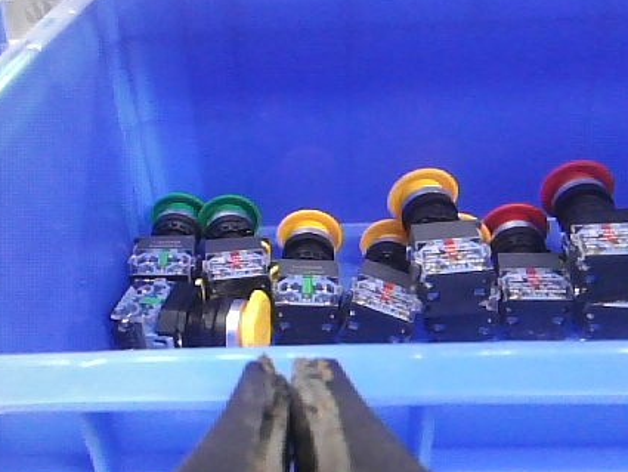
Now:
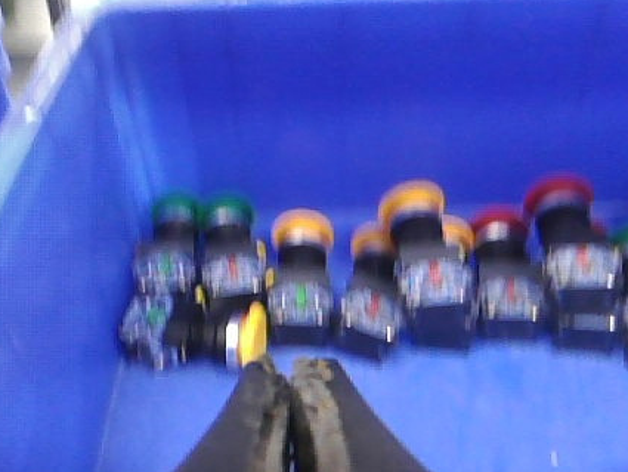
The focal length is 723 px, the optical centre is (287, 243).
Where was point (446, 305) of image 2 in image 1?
[465, 281]
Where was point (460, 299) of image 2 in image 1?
[479, 275]
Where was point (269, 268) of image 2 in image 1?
[274, 264]
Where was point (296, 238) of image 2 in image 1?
[302, 230]
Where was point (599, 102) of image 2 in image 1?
[613, 92]
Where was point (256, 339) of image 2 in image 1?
[258, 327]
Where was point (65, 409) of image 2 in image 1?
hidden
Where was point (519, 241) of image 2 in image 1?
[538, 236]
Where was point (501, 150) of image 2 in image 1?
[514, 146]
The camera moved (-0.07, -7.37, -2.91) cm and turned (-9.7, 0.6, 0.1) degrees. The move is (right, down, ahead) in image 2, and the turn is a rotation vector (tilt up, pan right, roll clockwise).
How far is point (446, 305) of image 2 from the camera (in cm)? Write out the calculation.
Same point in image 1: (465, 281)
Lens distortion: small
Without the rotation = (465, 281) rotated by (9.7, -0.6, -0.1) degrees = (458, 158)
Parallax in y = 158 - 305 = -147 px
Pixels from centre = 158 - 243 = -85 px
Depth = (focal length * move down - pixels from centre * move ahead) / parallax = (723 * (-7.37) - (-85) * (-2.91)) / (-147) = (-5328.51 - 247.35) / (-147) = -5575.86 / (-147) = 37.9 cm
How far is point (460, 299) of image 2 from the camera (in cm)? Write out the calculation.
Same point in image 1: (479, 275)
Lens distortion: small
Without the rotation = (479, 275) rotated by (9.7, -0.6, -0.1) degrees = (472, 152)
Parallax in y = 152 - 299 = -147 px
Pixels from centre = 152 - 243 = -91 px
Depth = (focal length * move down - pixels from centre * move ahead) / parallax = (723 * (-7.37) - (-91) * (-2.91)) / (-147) = (-5328.51 - 264.81) / (-147) = -5593.32 / (-147) = 38.0 cm
